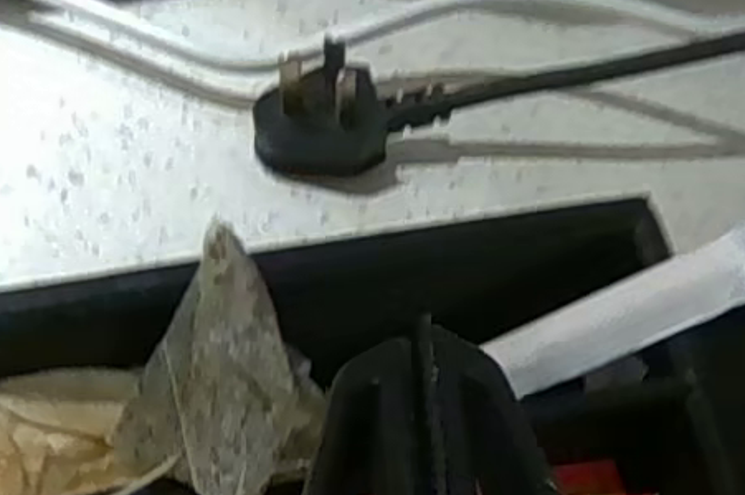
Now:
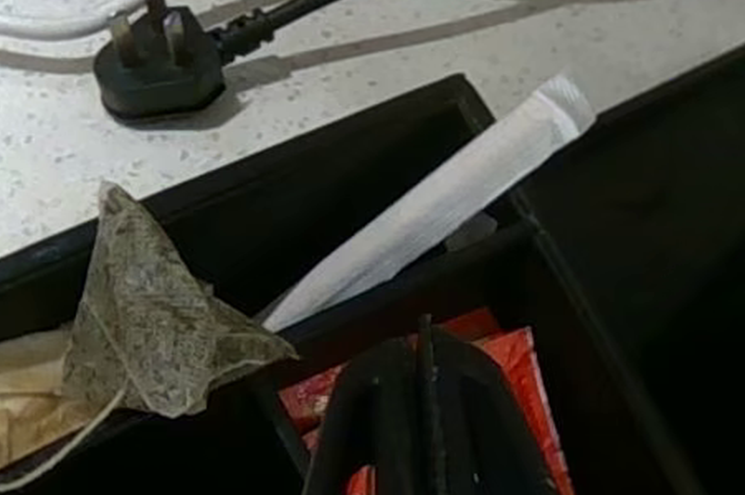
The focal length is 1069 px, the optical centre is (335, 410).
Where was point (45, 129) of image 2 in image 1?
[188, 158]
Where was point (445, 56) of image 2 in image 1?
[626, 180]
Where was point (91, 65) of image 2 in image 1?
[253, 104]
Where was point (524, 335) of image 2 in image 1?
out of view
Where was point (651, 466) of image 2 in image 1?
out of view
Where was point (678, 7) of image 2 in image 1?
out of view
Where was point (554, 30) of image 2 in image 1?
out of view
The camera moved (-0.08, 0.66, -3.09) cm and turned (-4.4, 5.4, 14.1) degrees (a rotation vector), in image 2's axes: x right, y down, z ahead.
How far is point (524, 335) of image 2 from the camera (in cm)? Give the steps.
Match in image 1: out of view, so can't triangulate
Depth by eye ~ 25.4 cm
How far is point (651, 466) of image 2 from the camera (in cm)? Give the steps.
Match in image 1: out of view, so can't triangulate
Depth by eye ~ 24.1 cm
